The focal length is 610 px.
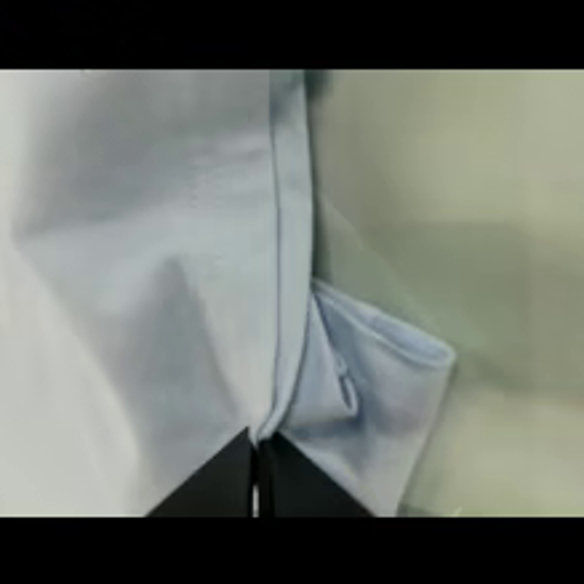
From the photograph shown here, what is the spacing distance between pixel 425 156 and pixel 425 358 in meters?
0.046

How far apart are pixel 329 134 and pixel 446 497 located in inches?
3.74

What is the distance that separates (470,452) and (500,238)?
0.177ft

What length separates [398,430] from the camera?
15.6cm

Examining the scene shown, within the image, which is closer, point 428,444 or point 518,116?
point 518,116

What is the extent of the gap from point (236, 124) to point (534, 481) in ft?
0.356

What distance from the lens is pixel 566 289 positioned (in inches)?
4.82

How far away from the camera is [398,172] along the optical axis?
136 mm

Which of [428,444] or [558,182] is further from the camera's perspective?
[428,444]

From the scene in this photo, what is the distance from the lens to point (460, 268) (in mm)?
135

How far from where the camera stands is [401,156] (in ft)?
0.440

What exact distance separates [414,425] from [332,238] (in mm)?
51

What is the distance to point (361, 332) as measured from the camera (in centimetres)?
15.0

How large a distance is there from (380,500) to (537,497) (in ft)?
0.135

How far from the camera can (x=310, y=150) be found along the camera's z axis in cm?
15.1

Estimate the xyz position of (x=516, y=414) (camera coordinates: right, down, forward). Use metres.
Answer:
(0.050, 0.027, 0.138)

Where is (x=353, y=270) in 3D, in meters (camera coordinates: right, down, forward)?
(0.015, -0.005, 0.153)

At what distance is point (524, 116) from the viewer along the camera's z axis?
11.8cm

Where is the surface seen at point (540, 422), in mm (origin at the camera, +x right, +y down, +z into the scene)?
(54, 28, 136)

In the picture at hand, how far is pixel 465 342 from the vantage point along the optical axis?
0.461 ft
